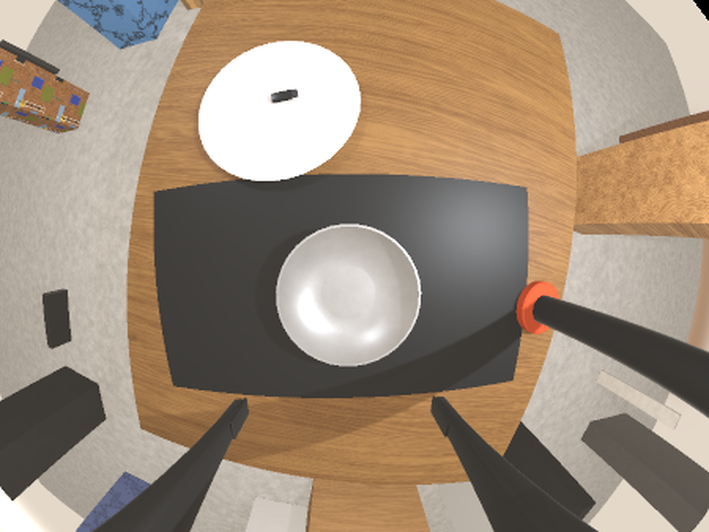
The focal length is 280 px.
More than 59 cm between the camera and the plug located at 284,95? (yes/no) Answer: No.
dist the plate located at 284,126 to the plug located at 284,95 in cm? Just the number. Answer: 5.1
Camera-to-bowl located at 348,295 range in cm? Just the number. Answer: 38.9
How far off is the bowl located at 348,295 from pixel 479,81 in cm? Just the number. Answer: 42.4
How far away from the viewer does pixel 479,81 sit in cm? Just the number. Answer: 37.6
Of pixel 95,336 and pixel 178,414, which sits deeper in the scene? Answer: pixel 95,336
